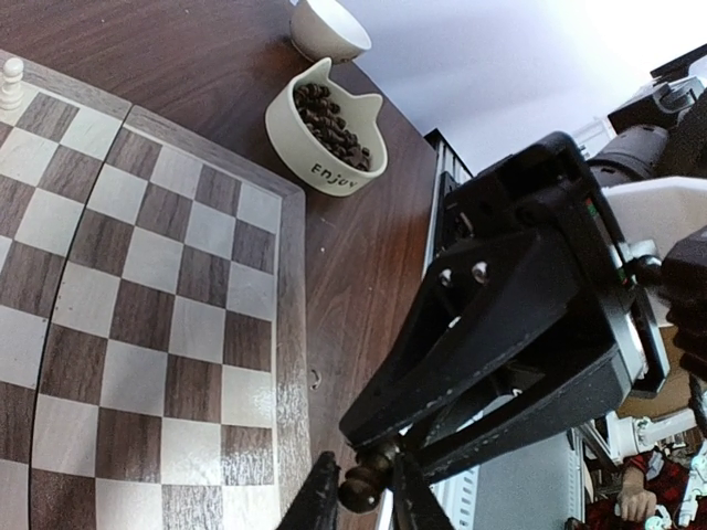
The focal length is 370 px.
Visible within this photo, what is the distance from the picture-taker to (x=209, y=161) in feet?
0.717

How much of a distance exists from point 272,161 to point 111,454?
0.252 metres

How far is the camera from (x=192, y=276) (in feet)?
0.598

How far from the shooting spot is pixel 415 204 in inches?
18.37

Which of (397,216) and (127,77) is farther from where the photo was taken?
(397,216)

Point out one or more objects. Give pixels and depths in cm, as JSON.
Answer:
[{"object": "cream cup", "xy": [326, 122], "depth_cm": 34.0}]

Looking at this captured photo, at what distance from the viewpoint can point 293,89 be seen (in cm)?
31.4

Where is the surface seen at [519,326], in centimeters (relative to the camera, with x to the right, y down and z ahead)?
(4.0, 1.3, 8.8)

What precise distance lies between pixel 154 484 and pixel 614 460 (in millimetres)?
1028

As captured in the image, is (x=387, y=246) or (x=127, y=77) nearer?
(x=127, y=77)

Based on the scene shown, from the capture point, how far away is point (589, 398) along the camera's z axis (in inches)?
3.62

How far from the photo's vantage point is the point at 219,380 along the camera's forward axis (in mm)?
171

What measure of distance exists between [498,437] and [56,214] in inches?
7.98

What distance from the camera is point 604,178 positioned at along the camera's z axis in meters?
0.120

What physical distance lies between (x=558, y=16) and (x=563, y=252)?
60.7 cm

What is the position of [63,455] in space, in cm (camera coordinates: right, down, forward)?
(-11.9, 7.1, 10.2)

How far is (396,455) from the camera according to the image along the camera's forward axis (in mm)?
91

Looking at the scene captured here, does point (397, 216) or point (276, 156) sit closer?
point (276, 156)
